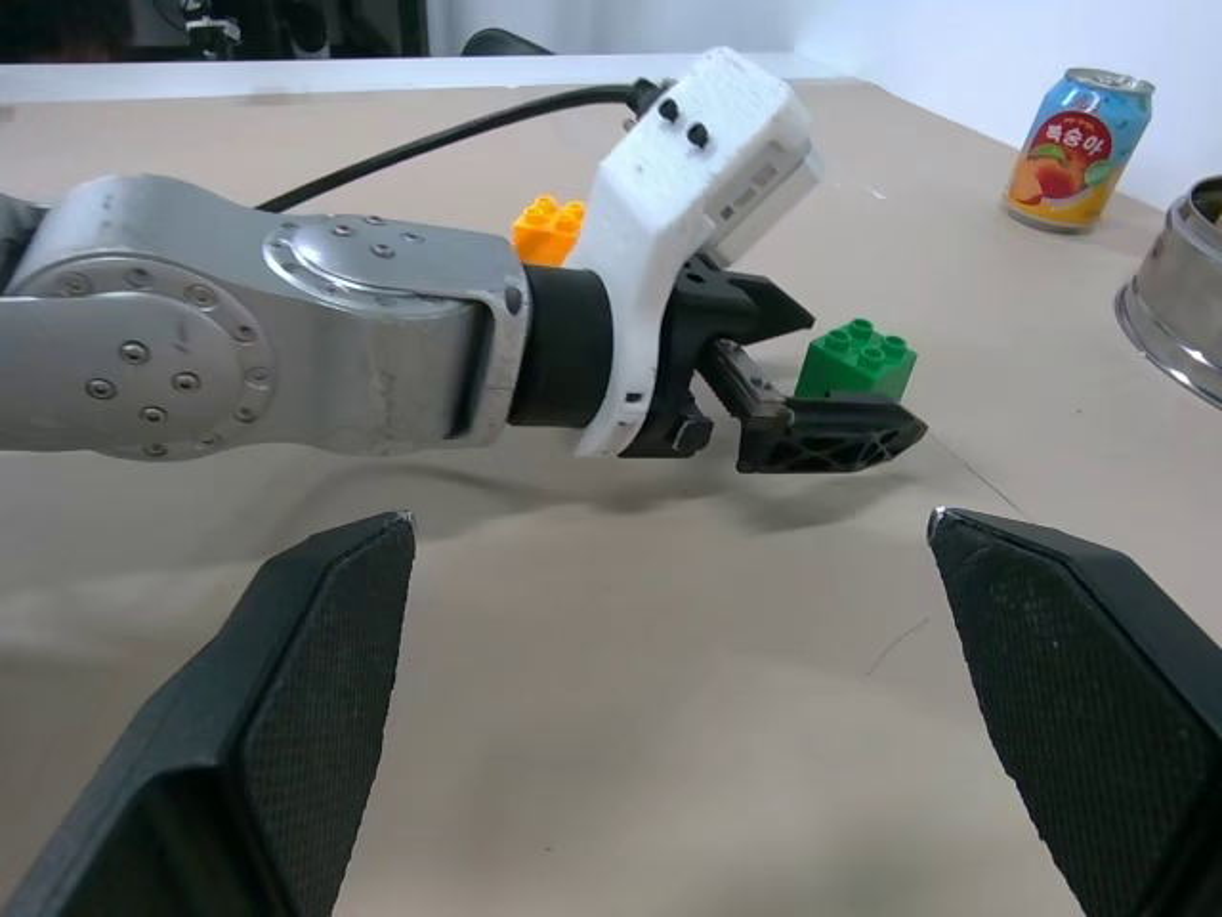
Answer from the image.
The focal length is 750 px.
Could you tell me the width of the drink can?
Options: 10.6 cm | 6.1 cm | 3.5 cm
6.1 cm
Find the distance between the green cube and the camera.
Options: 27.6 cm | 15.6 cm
27.6 cm
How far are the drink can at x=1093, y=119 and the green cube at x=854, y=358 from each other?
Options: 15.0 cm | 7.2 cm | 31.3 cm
31.3 cm
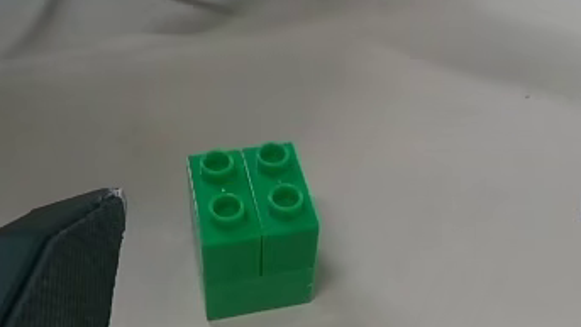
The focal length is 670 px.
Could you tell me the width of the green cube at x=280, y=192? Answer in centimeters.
1.5 cm.
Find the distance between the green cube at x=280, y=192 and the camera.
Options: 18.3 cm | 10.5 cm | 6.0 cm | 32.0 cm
18.3 cm
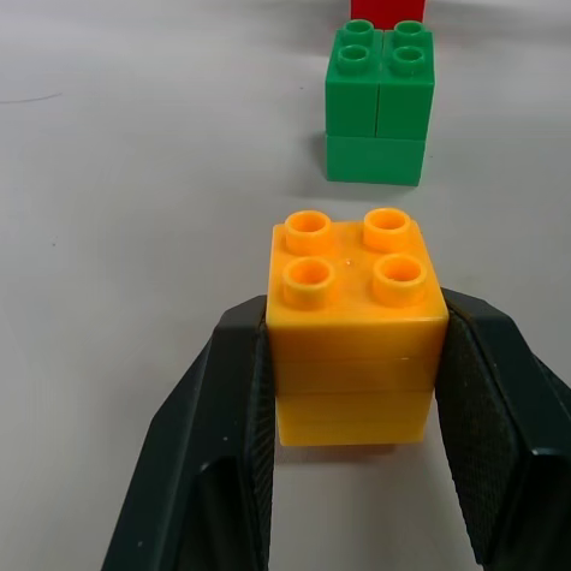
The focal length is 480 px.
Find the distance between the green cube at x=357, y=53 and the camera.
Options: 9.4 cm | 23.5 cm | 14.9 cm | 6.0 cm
14.9 cm
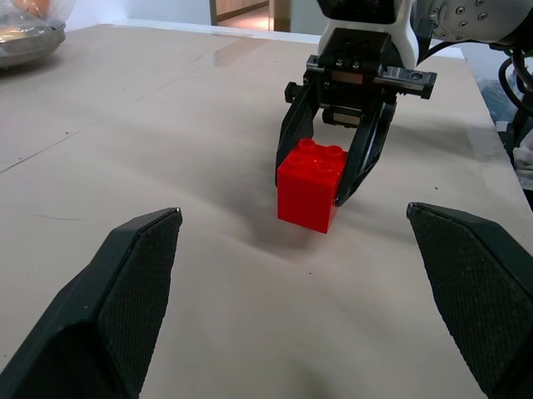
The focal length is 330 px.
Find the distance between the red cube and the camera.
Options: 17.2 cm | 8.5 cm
17.2 cm
